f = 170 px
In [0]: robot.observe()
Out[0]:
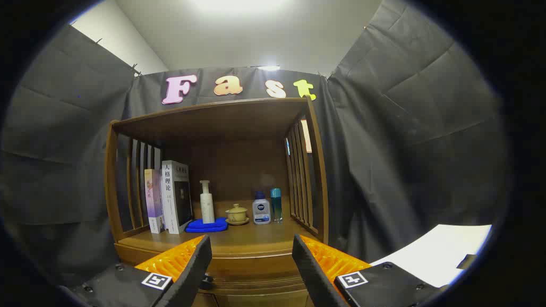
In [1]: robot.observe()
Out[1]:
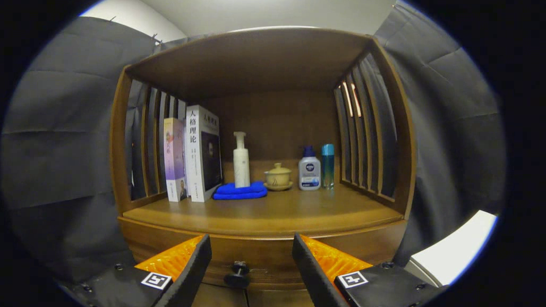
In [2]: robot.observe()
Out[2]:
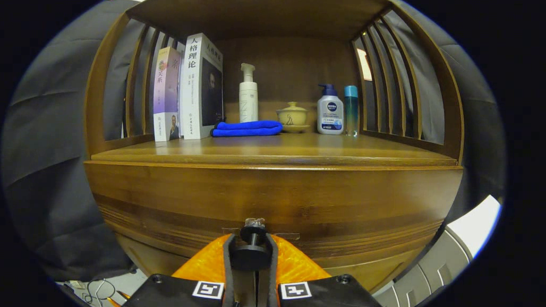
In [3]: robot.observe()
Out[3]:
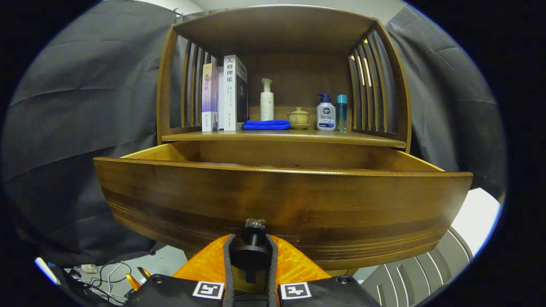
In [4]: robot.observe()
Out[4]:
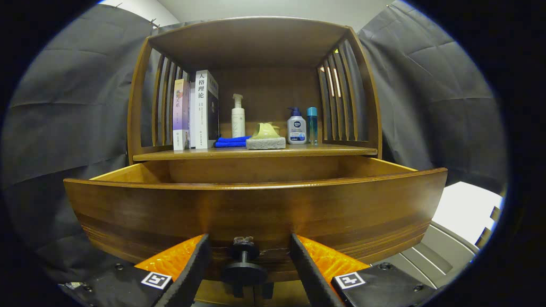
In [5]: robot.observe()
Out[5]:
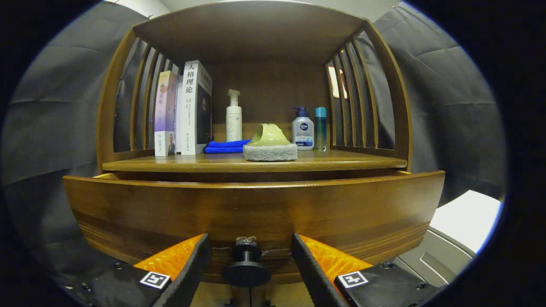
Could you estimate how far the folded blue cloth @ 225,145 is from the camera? about 38.7cm
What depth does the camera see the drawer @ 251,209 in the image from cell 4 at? about 13.1cm
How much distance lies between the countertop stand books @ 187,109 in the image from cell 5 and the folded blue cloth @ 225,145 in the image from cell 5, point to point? about 13.0cm
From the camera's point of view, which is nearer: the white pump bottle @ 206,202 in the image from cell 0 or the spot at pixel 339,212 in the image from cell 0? the white pump bottle @ 206,202 in the image from cell 0
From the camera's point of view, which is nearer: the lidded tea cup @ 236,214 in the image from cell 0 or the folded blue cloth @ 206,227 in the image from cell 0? the folded blue cloth
